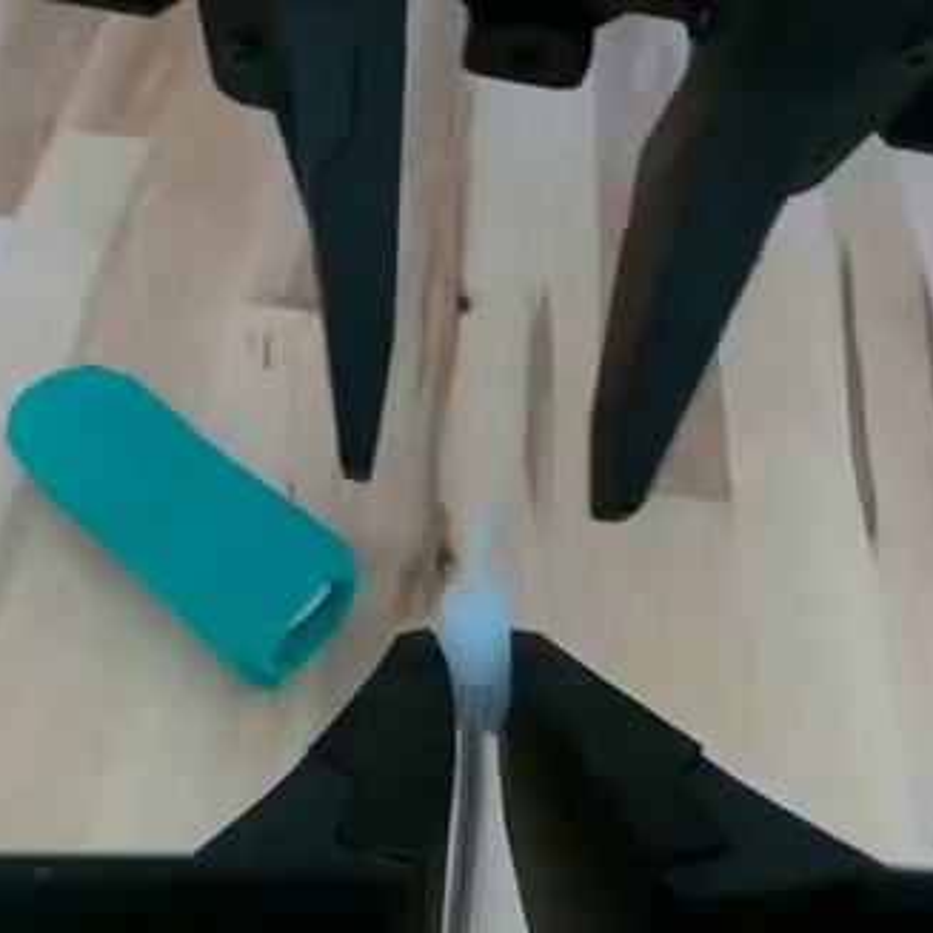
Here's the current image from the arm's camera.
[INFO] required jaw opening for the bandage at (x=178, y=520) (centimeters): 4.3
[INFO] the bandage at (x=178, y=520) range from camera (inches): 9.9
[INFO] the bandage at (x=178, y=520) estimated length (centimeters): 11.4
